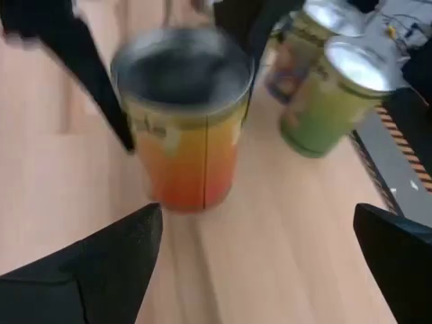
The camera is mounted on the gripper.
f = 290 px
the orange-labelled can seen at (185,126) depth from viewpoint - 5.5 inches.
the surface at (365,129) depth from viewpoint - 67.2 inches.
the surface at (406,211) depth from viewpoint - 57.1 inches.
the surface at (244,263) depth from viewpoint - 8.8 inches.
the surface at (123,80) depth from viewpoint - 5.6 inches.
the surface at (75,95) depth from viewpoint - 12.8 inches.
